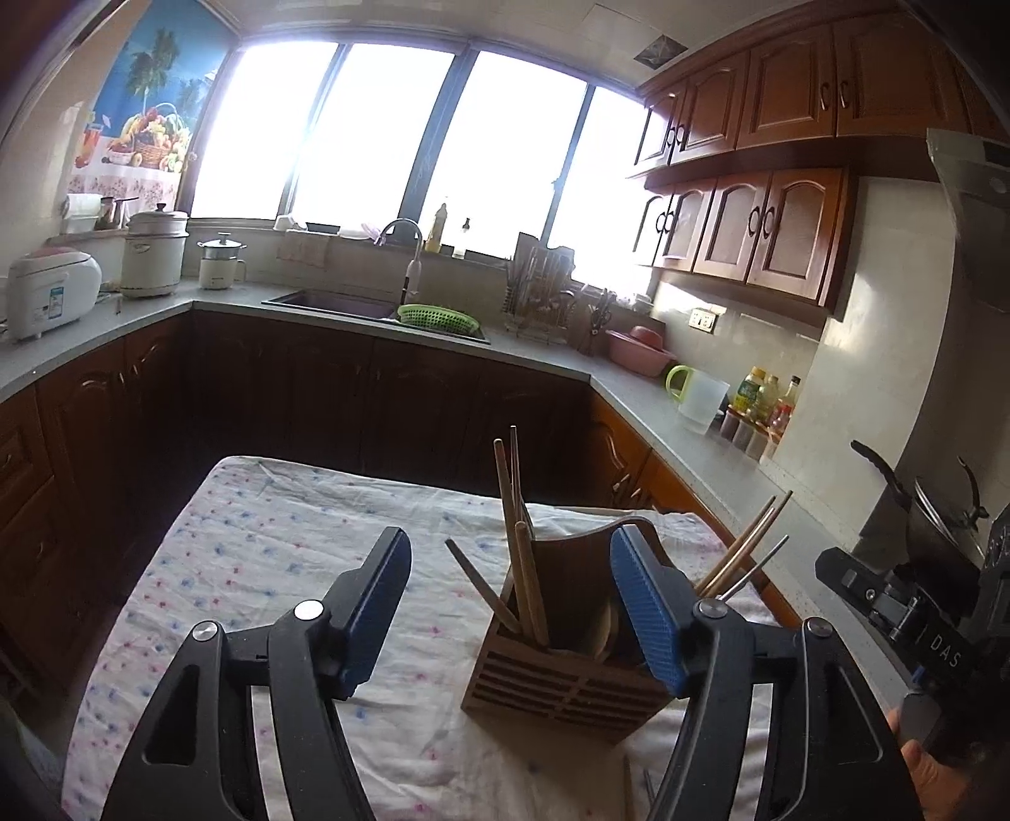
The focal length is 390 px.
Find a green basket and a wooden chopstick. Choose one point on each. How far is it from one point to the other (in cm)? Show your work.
Green basket: at (433, 317), depth ≈ 128.4 cm
Wooden chopstick: at (731, 557), depth ≈ 25.1 cm
Gap across the image ≈ 65.2 cm
Depth gap = 128.4 − 25.1 = 103.3 cm
Total distance = √(gap across the image² + depth gap²) = √(65.2² + 103.3²) = 122.2 cm
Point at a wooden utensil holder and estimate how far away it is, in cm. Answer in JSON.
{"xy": [562, 688], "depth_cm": 23.4}
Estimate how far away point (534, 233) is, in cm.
161.4
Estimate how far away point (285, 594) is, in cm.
30.9
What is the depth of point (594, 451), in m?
1.210
